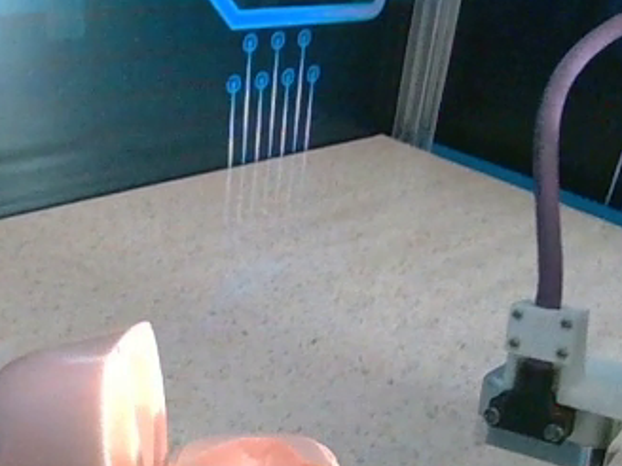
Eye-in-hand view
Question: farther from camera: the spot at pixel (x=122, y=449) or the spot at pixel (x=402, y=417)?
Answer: the spot at pixel (x=402, y=417)

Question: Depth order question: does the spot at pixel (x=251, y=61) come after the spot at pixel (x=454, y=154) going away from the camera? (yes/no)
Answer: no

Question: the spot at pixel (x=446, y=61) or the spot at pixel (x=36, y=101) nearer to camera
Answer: the spot at pixel (x=36, y=101)

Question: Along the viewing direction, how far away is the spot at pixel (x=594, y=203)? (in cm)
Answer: 82 cm

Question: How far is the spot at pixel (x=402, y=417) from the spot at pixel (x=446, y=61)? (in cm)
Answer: 58 cm

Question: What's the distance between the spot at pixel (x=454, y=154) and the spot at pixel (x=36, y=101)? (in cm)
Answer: 52 cm

